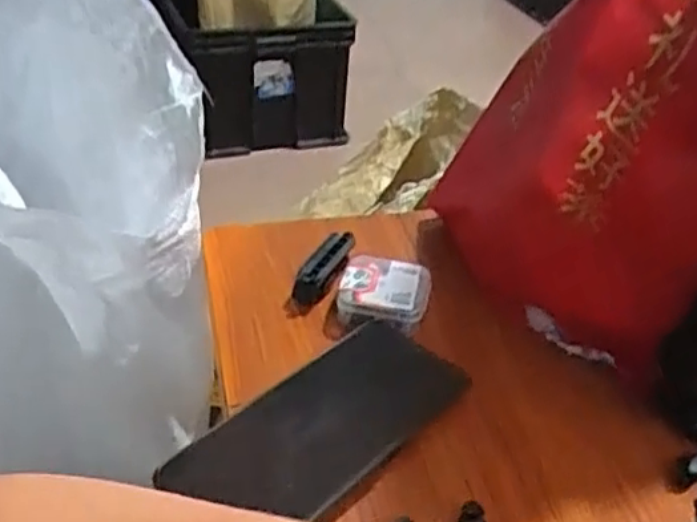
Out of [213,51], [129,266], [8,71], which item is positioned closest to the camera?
[129,266]

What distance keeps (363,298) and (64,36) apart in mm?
385

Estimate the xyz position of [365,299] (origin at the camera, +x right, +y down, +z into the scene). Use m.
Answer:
(0.010, 0.024, 0.488)

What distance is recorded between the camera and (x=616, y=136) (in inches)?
15.16

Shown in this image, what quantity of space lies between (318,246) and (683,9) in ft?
0.943

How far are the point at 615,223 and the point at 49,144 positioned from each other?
587 millimetres

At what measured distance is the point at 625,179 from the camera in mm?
389

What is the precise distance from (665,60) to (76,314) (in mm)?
400

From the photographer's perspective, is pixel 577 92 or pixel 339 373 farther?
pixel 339 373

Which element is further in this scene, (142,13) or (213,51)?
(213,51)

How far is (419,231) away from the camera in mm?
595

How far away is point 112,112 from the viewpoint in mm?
740

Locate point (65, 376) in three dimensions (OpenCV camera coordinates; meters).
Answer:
(-0.245, 0.101, 0.696)

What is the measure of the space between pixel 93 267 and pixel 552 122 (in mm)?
285

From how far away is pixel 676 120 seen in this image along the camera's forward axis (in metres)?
0.351

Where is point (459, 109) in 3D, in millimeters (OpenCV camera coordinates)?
(116, -158, 825)

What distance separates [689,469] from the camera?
401 millimetres

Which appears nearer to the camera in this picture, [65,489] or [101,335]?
[65,489]

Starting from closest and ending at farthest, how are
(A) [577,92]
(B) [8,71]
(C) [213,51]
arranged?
(A) [577,92] < (B) [8,71] < (C) [213,51]

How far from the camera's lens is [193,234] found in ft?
1.684

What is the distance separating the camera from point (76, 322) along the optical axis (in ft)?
1.813

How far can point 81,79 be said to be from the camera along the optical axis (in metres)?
0.733

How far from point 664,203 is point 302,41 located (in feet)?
5.588
